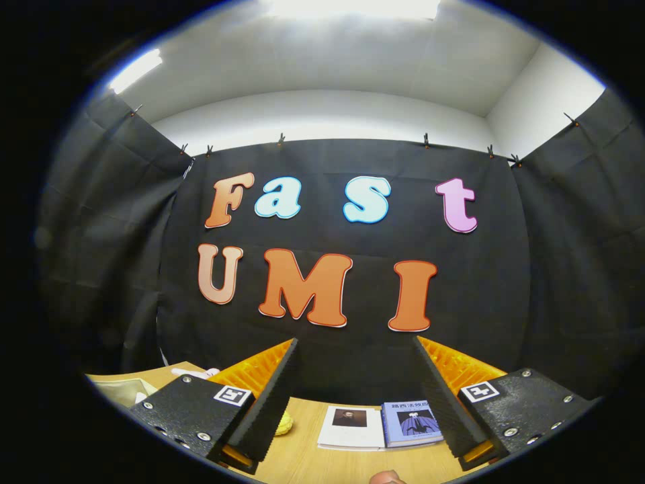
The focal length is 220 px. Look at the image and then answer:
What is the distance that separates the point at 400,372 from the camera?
713 mm

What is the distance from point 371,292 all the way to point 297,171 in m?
0.83

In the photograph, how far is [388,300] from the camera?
0.83 metres

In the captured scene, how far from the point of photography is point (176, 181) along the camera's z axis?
137.4 cm

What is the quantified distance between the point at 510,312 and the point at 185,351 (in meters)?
1.75

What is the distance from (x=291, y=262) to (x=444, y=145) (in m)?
1.09

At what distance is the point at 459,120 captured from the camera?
1435mm

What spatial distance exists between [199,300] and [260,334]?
0.44 m

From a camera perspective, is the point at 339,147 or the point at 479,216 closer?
the point at 479,216

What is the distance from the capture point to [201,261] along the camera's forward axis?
3.684 ft

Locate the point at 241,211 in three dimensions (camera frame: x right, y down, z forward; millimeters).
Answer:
(-454, -195, 1163)

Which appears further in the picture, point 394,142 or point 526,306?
point 394,142

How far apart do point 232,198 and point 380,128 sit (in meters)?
1.23

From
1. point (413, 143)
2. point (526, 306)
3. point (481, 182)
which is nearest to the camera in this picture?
point (526, 306)

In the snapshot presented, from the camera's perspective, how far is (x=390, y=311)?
810mm

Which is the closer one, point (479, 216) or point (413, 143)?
point (479, 216)

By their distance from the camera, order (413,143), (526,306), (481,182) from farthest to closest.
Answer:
(413,143), (481,182), (526,306)

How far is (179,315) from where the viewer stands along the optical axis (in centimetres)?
105.5

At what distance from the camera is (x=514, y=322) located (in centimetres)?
64.4

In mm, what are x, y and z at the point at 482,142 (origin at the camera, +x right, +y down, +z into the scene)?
(1309, -1009, 1327)

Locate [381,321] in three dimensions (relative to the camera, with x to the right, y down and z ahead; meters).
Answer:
(0.230, 0.366, 0.804)

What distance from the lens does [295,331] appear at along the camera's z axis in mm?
873

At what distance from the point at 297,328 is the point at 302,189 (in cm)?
76.0
